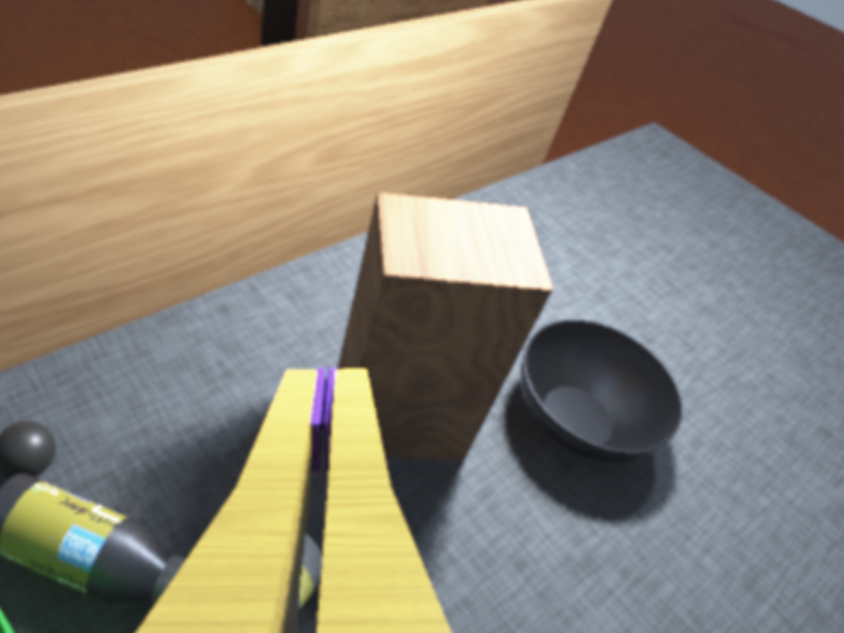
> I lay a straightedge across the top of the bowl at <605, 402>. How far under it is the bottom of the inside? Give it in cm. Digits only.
5.2
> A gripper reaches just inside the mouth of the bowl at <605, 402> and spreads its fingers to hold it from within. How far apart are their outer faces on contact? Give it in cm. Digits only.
12.8
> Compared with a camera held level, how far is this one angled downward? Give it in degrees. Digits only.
46
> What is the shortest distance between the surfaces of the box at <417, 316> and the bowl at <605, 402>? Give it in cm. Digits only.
4.3
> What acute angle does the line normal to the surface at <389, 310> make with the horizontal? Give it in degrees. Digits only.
0
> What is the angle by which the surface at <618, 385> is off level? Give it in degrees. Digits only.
45
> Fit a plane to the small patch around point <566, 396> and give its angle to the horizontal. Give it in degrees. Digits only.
3
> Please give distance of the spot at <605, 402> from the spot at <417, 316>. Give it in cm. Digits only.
27.5
